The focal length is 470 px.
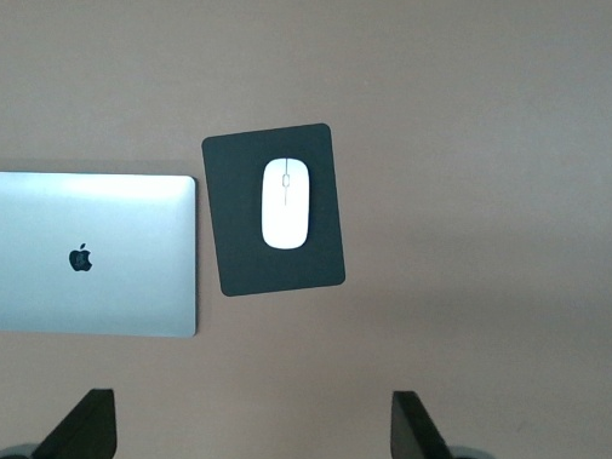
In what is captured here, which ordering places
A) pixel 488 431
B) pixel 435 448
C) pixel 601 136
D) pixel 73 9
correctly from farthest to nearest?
pixel 488 431
pixel 601 136
pixel 73 9
pixel 435 448

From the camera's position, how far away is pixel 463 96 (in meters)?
0.597

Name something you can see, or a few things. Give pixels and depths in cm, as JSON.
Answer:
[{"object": "closed silver laptop", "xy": [79, 254], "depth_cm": 59.5}, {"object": "small white oval mouse", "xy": [285, 201], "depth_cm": 58.3}]

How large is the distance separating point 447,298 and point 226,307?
0.960 feet

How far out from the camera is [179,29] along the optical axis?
0.577 metres

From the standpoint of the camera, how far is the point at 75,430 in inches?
4.80

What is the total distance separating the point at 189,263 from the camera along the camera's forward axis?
60.0 centimetres

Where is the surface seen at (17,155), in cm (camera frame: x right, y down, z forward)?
(-37.3, -9.6, 58.7)

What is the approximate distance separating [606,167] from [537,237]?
12.2cm

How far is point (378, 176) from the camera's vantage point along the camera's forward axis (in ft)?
1.984

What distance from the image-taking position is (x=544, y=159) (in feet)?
1.997

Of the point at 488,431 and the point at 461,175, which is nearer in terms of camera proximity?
the point at 461,175

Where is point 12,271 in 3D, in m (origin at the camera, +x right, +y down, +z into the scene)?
(-0.388, 0.056, 0.597)

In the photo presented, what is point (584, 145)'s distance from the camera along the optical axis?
0.609 meters

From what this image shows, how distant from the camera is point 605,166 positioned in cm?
61.2

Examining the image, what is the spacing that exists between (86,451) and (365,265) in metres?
0.509

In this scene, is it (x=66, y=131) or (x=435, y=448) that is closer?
(x=435, y=448)

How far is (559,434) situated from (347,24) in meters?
0.613
